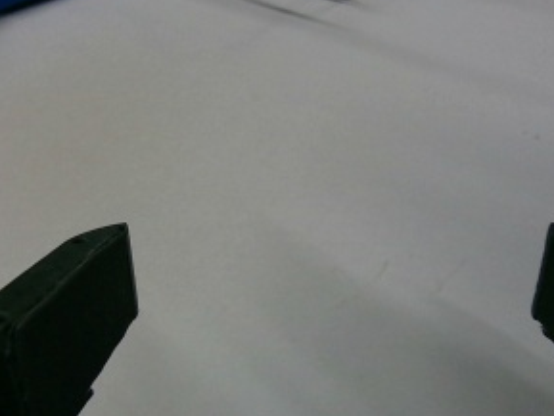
The spot at (415, 108) is at a depth of 18.0 centimeters.
Looking through the camera, the spot at (426, 106) is about 18.0 centimeters away.
The Euclidean distance from the spot at (415, 108) to the spot at (522, 66) measures 5.2 centimeters.
From where the picture was taken, the spot at (522, 66) is about 18.0 centimeters away.
